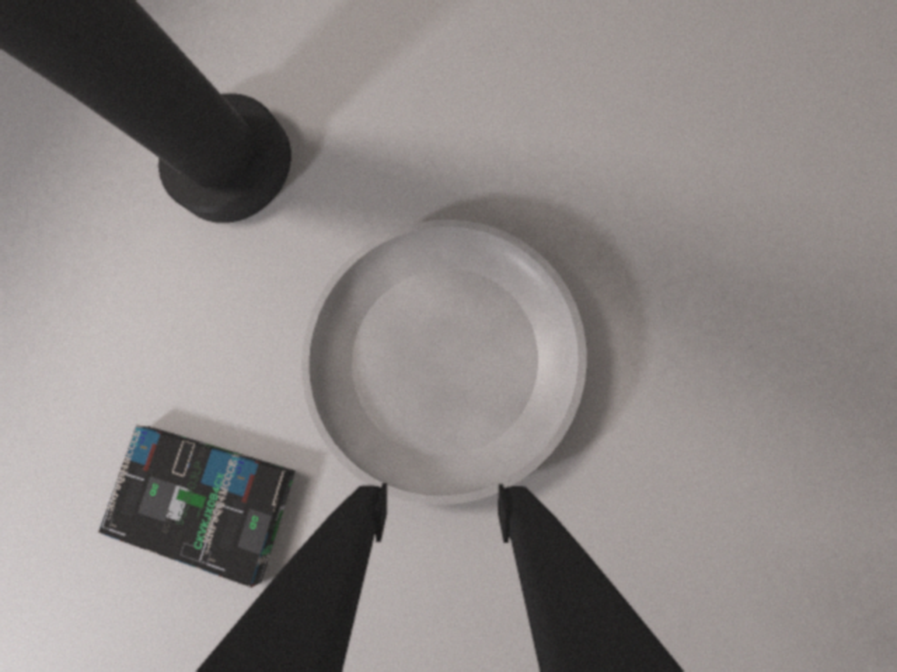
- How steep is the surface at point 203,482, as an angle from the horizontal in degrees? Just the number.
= 0
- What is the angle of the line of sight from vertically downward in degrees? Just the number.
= 14
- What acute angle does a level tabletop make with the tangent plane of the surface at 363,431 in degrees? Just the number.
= 26
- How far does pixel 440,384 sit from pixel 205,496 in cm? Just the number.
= 15.6
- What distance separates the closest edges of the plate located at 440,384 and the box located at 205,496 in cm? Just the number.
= 3.0
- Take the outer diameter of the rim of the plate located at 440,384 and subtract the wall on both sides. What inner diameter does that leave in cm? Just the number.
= 15.9
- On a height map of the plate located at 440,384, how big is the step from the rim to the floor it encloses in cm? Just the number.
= 1.6
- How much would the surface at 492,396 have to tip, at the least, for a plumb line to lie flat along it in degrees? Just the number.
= 90
